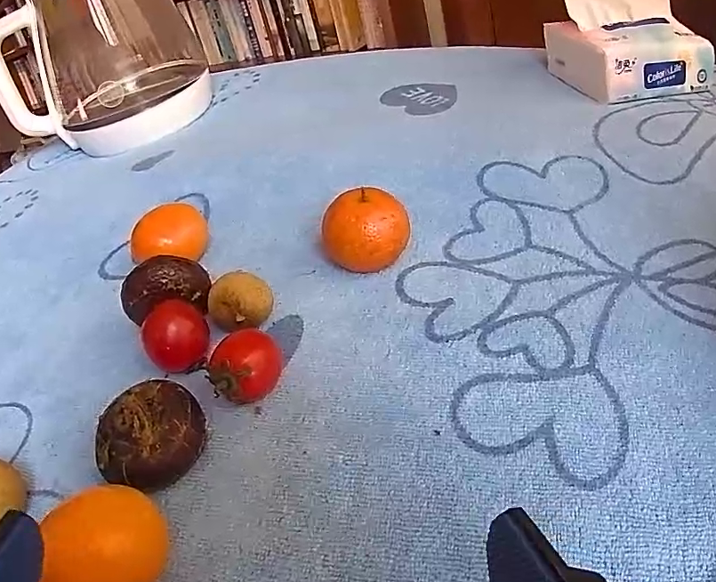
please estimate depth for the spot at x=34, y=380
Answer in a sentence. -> Measured from the camera, the spot at x=34, y=380 is 22.5 centimetres away.
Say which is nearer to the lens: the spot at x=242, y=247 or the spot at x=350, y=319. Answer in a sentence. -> Of the spot at x=242, y=247 and the spot at x=350, y=319, the lower depth value goes to the spot at x=350, y=319.
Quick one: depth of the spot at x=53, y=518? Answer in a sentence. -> The range from the camera to the spot at x=53, y=518 is 13.0 centimetres.
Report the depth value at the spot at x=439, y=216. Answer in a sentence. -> From the lens, the spot at x=439, y=216 is about 27.7 centimetres away.
